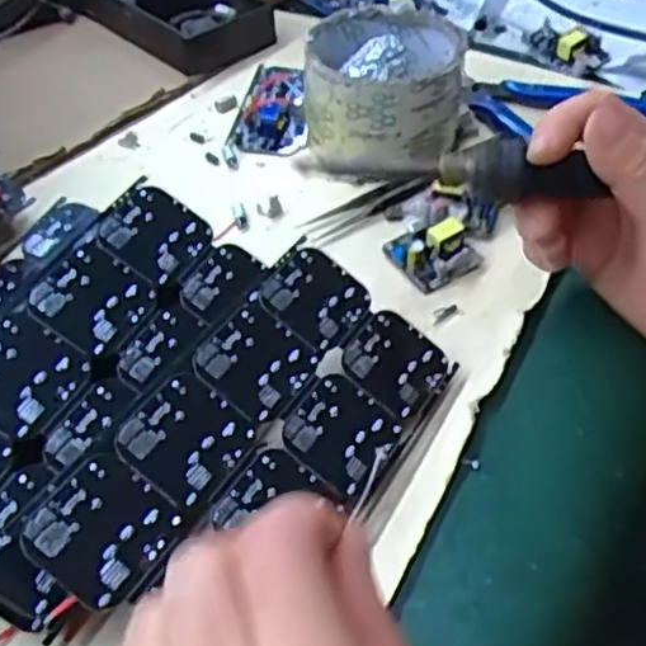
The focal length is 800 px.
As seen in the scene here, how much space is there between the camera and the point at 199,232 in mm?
329

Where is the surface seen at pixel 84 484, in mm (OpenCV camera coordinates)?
(-74, 50, 247)

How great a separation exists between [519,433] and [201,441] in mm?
124

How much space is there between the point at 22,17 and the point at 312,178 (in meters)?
0.252

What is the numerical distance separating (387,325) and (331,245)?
0.078 metres

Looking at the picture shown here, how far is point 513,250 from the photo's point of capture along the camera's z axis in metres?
0.377

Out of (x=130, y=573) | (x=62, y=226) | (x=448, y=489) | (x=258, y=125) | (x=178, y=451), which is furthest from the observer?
(x=258, y=125)

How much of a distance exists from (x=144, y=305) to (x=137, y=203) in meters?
0.047

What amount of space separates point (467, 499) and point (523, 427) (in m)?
0.041

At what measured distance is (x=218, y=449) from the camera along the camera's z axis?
0.270m

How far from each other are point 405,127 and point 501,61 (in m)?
0.128

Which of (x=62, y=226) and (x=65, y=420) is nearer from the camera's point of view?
(x=65, y=420)

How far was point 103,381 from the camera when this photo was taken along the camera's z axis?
28.4 centimetres

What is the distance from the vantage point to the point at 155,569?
24.2 centimetres

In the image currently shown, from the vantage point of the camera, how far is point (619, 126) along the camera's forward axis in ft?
0.895

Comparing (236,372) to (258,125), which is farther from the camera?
(258,125)

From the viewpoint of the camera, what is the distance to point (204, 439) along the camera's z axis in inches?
10.60

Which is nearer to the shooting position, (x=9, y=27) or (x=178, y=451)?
(x=178, y=451)

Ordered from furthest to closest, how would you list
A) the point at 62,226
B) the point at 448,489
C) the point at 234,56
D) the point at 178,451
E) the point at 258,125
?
1. the point at 234,56
2. the point at 258,125
3. the point at 62,226
4. the point at 448,489
5. the point at 178,451

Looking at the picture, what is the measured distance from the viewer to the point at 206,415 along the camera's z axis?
0.274 meters

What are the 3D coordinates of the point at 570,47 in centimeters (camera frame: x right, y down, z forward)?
(14.6, -16.2, 47.5)

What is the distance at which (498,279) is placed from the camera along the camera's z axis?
0.364 meters

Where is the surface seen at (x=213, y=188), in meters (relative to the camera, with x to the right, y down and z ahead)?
(-0.059, -0.073, 0.432)
